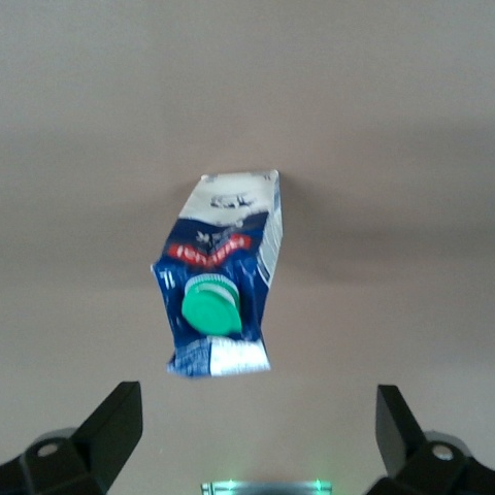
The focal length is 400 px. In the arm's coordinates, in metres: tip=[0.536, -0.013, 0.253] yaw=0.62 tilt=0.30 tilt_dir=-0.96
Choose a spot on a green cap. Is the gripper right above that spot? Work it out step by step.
Green cap: pixel (209, 306)
Going straight down, the gripper lands at: (270, 281)
Error right in the picture ≈ -0.031 m
Error up in the picture ≈ 0.006 m (measured in the arm's xy plane; from this camera angle, the point appears below the landing spot)
Picture right, in the arm's axes = (cos(yaw), sin(yaw)) = (cos(0.62), sin(0.62)) = (0.814, 0.581)
Picture up, in the arm's axes = (-sin(yaw), cos(yaw)) = (-0.581, 0.814)
Move = error right * picture right + error up * picture up = -0.031 * (0.814, 0.581) + 0.006 * (-0.581, 0.814) = (-0.029, -0.013) m
New position = tip + move = (0.536, -0.013) + (-0.029, -0.013) = (0.507, -0.026) m
Length of the move = sqrt((-0.029)^2 + (-0.013)^2) = 0.032 m
Lined up (within 0.02 m)? 0.032 >= 0.02, so no
